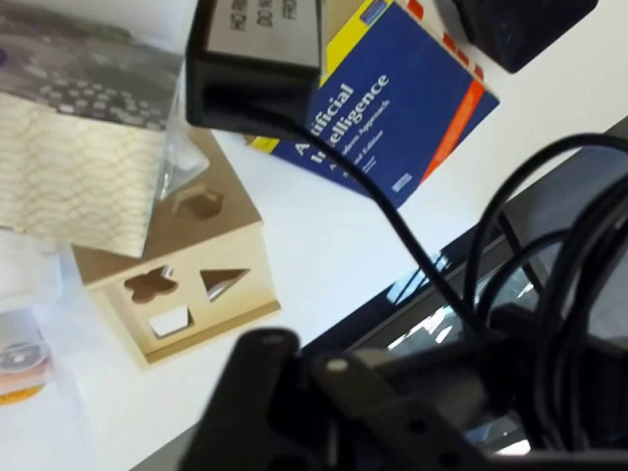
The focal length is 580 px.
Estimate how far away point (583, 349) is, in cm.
13.4
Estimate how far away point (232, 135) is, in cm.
58.5
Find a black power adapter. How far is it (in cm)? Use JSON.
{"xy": [521, 6], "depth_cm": 57.5}
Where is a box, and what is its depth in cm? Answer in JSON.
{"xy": [40, 91], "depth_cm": 34.2}
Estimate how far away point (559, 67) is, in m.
0.782
